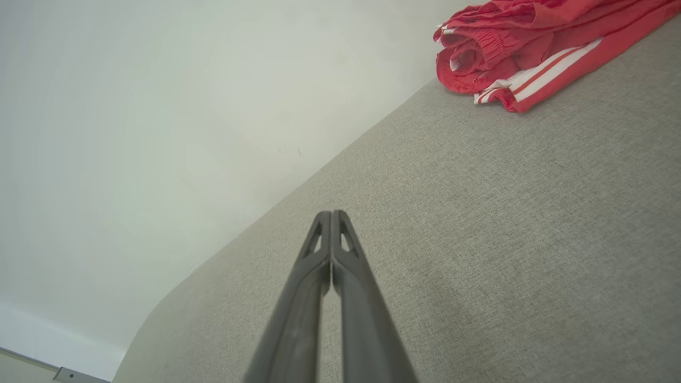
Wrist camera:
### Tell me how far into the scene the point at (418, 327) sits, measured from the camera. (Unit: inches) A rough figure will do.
Its depth is about 7 in.

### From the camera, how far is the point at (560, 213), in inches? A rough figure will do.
Close to 6 in.

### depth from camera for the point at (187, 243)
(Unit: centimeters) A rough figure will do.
It's roughly 75 cm from the lens.

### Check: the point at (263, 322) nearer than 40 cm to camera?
Yes

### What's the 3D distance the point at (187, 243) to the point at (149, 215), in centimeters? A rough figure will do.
About 12 cm apart.

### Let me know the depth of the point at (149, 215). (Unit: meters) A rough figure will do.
I'd estimate 0.69 m.

